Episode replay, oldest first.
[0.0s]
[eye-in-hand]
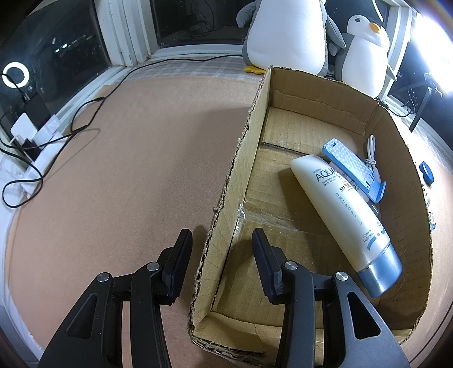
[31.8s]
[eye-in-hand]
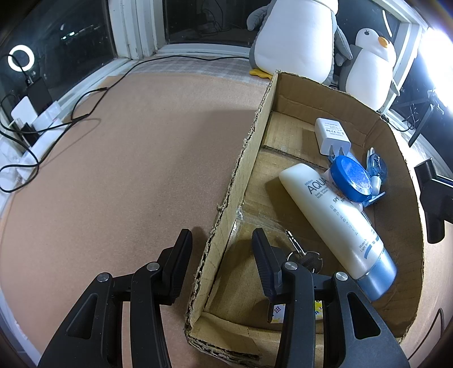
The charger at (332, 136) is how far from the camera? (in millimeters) 152 millimeters.
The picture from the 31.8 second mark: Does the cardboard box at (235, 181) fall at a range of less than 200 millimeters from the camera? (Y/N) Y.
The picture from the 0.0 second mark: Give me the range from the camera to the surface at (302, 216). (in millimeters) 134 millimeters.
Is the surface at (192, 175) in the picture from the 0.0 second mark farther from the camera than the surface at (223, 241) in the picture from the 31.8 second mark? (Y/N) Y.
